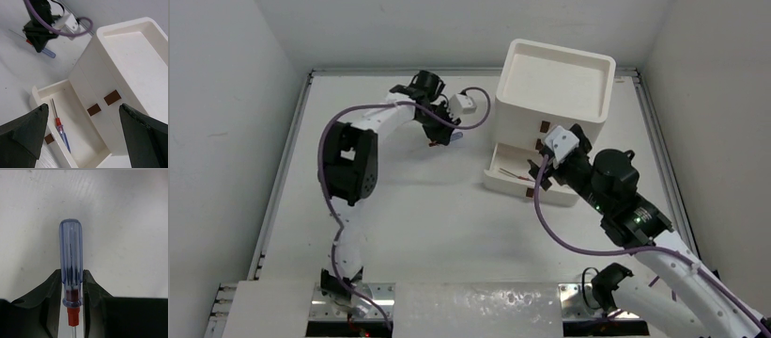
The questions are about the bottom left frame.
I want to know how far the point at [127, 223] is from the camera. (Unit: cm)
Approximately 17.1 cm.
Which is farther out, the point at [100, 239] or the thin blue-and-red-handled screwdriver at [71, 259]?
The point at [100, 239].
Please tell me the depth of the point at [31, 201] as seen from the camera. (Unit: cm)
Approximately 15.7 cm.
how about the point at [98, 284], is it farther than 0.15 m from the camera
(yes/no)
No.
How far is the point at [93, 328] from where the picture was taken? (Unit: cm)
Approximately 6.0 cm.
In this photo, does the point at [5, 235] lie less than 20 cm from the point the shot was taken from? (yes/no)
Yes.
